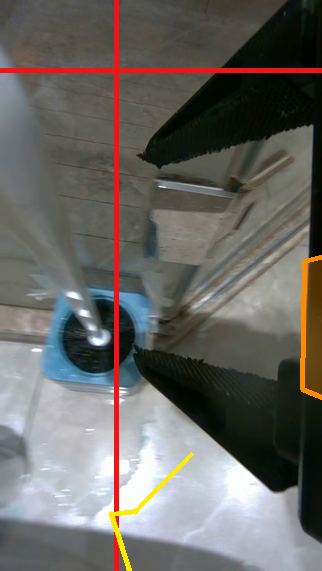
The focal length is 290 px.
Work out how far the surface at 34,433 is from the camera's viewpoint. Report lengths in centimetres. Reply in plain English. Measured from the camera, the surface at 34,433 is 39.6 centimeters away.
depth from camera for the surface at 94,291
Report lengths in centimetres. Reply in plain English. The distance from the camera to the surface at 94,291 comes out to 30.0 centimeters.
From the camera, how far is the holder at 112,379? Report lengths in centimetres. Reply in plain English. The holder at 112,379 has a depth from the camera of 27.4 centimeters.
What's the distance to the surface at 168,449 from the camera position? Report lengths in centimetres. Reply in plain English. The camera sees the surface at 168,449 at a depth of 40.8 centimeters.
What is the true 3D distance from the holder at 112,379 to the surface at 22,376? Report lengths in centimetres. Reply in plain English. The estimated distance from the surface at 22,376 to the holder at 112,379 is 22.4 centimeters.
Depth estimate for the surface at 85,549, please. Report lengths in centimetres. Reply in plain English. The distance from the camera to the surface at 85,549 is 34.9 centimeters.
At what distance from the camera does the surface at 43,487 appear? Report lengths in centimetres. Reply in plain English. Relative to the camera, the surface at 43,487 sits at a depth of 37.0 centimeters.
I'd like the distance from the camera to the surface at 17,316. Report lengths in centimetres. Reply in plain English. The scene depth at the surface at 17,316 is 41.8 centimeters.
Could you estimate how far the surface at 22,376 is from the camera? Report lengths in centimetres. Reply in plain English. Measured from the camera, the surface at 22,376 is 42.5 centimeters away.
